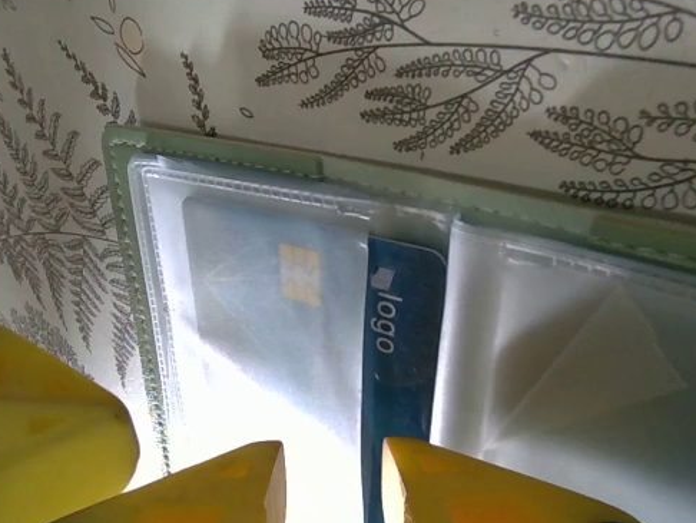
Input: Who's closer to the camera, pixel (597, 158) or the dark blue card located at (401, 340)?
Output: Pixel (597, 158).
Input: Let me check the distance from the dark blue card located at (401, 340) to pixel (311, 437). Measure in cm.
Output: Approx. 4.1 cm.
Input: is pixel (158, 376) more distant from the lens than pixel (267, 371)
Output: Yes.
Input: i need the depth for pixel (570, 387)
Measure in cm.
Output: Approx. 8.3 cm.
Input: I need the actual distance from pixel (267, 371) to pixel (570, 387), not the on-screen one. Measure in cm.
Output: Approx. 6.6 cm.
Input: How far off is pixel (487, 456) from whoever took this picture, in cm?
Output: Approx. 9.7 cm.
